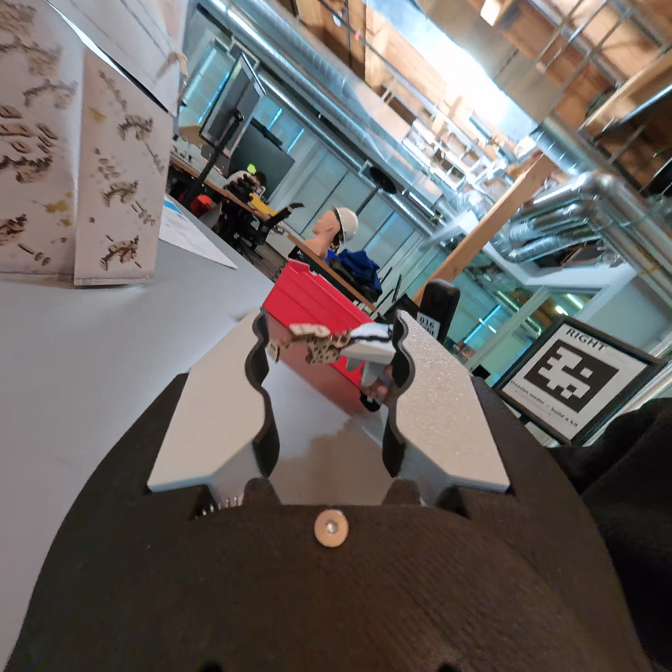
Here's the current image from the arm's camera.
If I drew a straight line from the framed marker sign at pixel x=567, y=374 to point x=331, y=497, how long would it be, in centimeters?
Roughly 85.3 centimeters
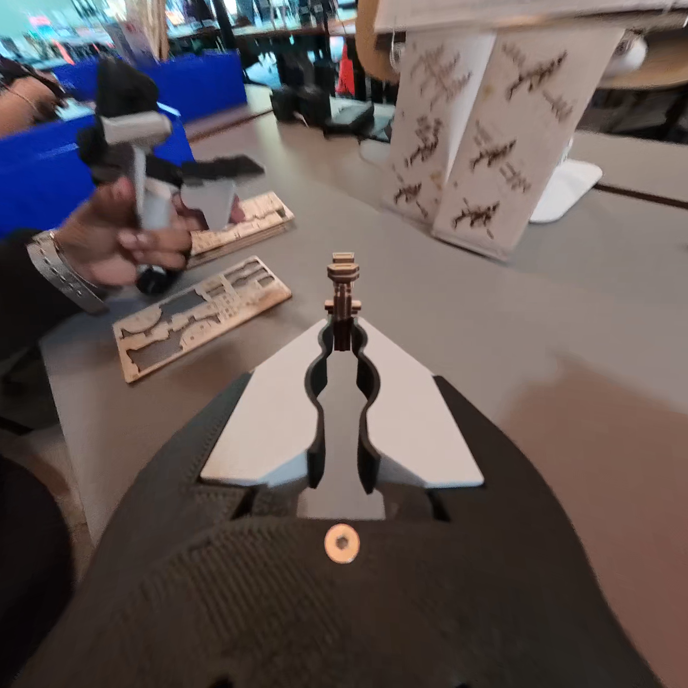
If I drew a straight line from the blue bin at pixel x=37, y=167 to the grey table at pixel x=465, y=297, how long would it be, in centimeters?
Roughly 52.9 centimeters
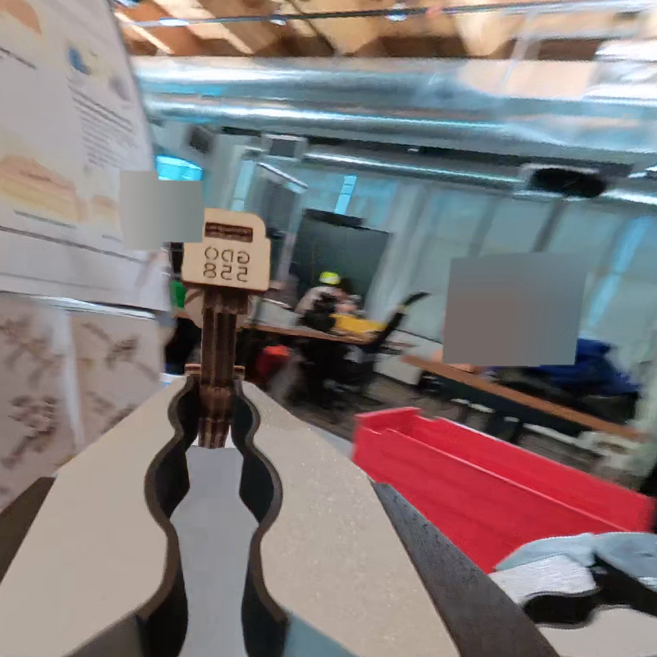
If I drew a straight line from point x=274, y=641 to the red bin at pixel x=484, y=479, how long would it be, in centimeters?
Roughly 46.5 centimeters
